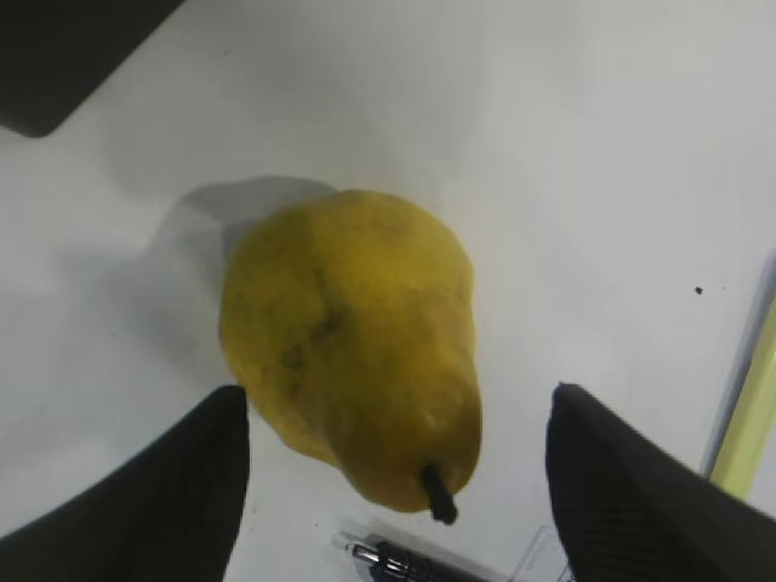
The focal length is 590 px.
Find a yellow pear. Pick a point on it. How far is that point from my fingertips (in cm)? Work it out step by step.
Where the fingertips would meet: pixel (400, 427), depth ≈ 12.0 cm
Yellow pear: pixel (348, 326), depth ≈ 12.1 cm
Ahead = object depth − fingertip depth = 12.1 − 12.0 = 0.1 cm
Right of the fingertips ≈ -1.0 cm
Down from the fingertips ≈ -2.0 cm
Total distance = √(ahead² + right² + down²) = √(0.1² + (-1.0)² + (-2.0)²) = 2.2 cm
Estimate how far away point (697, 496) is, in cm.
7.9
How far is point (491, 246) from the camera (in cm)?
20.1
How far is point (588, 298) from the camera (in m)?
0.213
